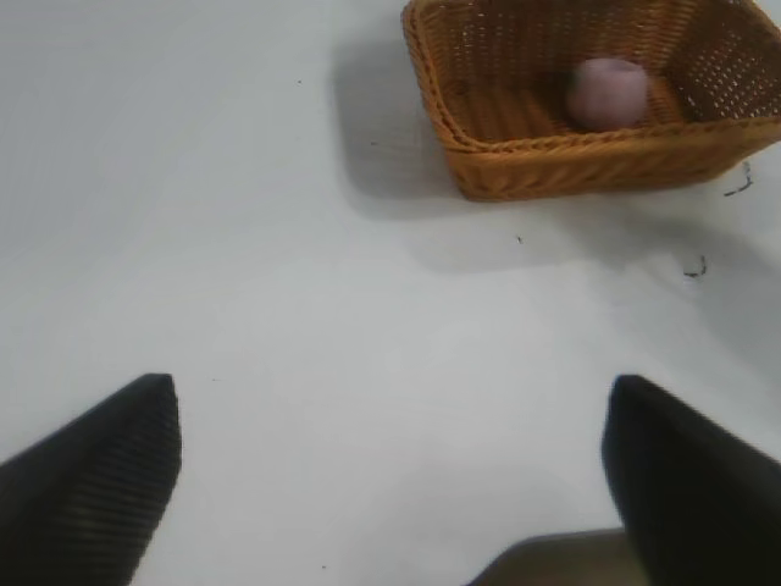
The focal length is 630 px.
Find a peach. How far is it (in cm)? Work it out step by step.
Location: (609, 92)
Edge pixels: (568, 94), (647, 94)
Size in pixels = 647 - 568 = 79 px
Real size: about 5.5 cm
Distance = focal length * real size / size in pixels = 630 * 5.5 / 79 = 43.9 cm
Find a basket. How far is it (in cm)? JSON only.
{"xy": [537, 171], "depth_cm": 39.7}
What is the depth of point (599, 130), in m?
0.457
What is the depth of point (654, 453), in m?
0.104
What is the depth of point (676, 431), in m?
0.097
